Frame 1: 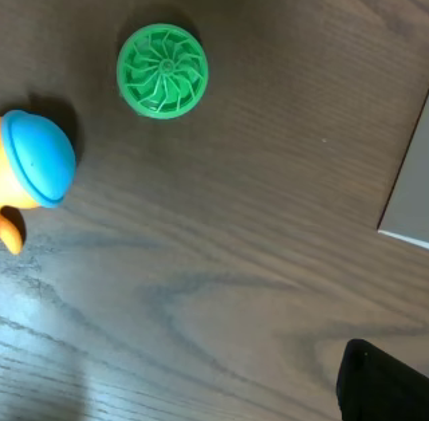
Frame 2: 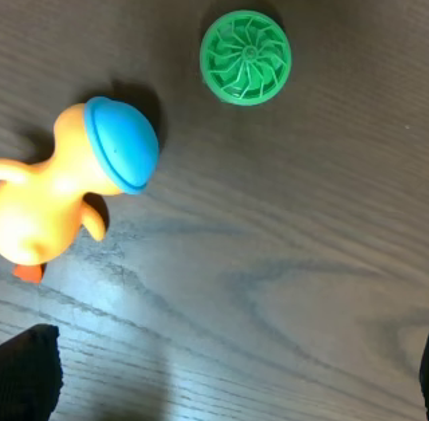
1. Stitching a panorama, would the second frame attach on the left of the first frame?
yes
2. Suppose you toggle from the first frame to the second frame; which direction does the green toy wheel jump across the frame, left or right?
right
